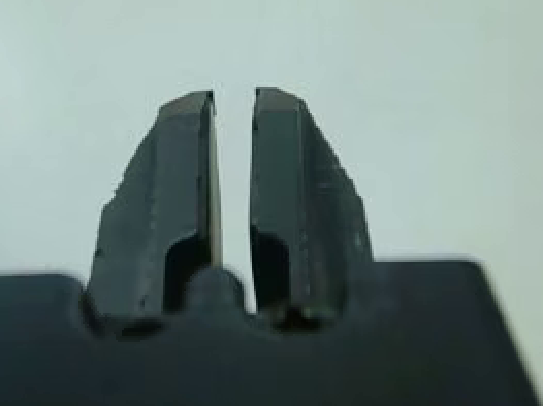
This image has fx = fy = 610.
camera to the surface at (58, 73) distance pls
(in centimeters)
=> Around 41.1 cm.
Checking: how far is the surface at (531, 188) from my camera right now? (in centimeters)
=> Around 25.0 cm.
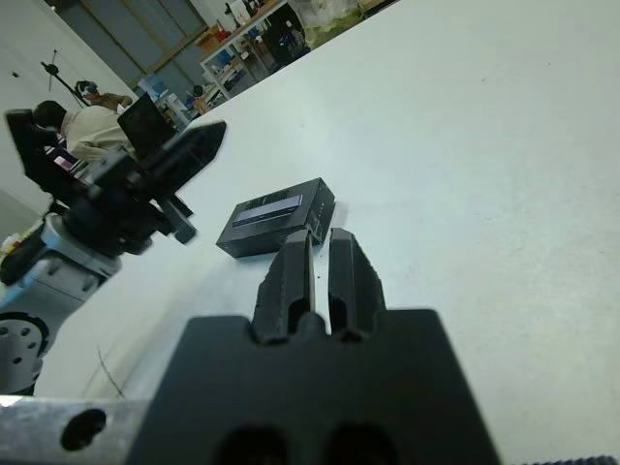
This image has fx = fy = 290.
camera to the surface at (579, 224) distance pls
(in centimeters)
=> Around 14.0 cm.
Checking: how far is the surface at (330, 222) from my camera right now? (in centimeters)
=> Around 24.8 cm.
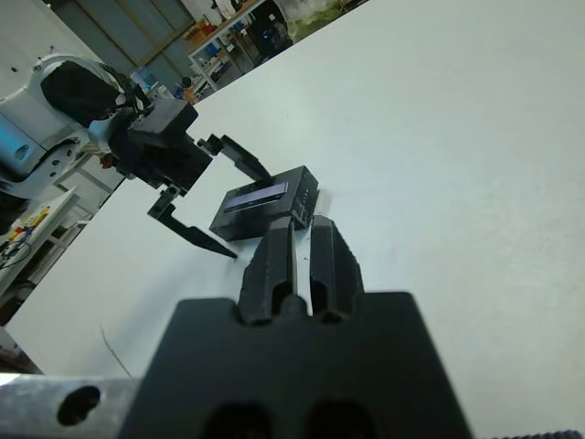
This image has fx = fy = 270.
camera to the surface at (107, 371) distance pls
(in centimeters)
=> Around 28.1 cm.
Checking: how far is the surface at (165, 45) from my camera right now? (in centimeters)
=> Around 388.4 cm.
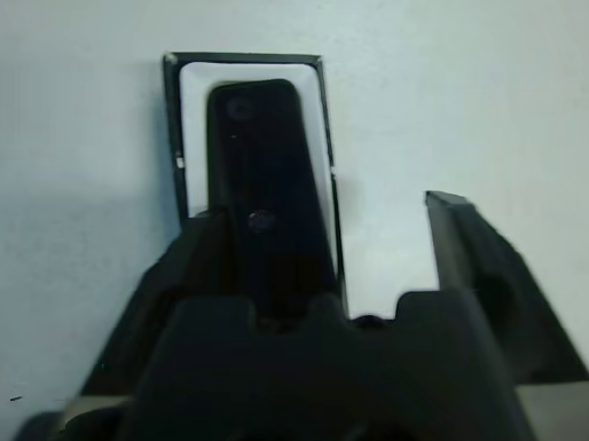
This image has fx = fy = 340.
camera to the surface at (437, 15) distance pls
(in centimeters)
=> Around 15.0 cm.
Checking: how far is the surface at (159, 63) from my camera right now? (in centimeters)
=> Around 12.5 cm.
